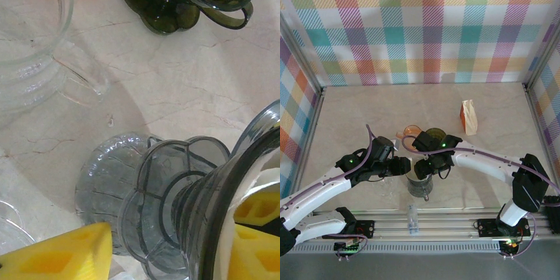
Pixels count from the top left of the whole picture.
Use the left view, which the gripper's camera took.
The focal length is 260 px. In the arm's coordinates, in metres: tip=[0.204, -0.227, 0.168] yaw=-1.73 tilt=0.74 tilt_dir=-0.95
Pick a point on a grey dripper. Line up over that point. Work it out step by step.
Grey dripper: pixel (172, 210)
Spot straight below the gripper: (163, 236)
Error right in the image ≈ 0.037 m
Error up in the image ≈ -0.004 m
Image right, in the arm's axes = (cos(yaw), sin(yaw)) = (cos(-1.73), sin(-1.73)) = (-0.159, -0.987)
Image up, in the arm's axes = (-sin(yaw), cos(yaw)) = (0.987, -0.159)
Move = error right × image right + error up × image up = 0.037 × (-0.159, -0.987) + (-0.004) × (0.987, -0.159) = (-0.010, -0.036) m
Target = tip + move = (0.204, -0.227) + (-0.010, -0.036) = (0.194, -0.263) m
Length of the move = √((-0.010)² + (-0.036)²) = 0.037 m
Already lined up (within 0.02 m)? 0.037 ≥ 0.02, so no
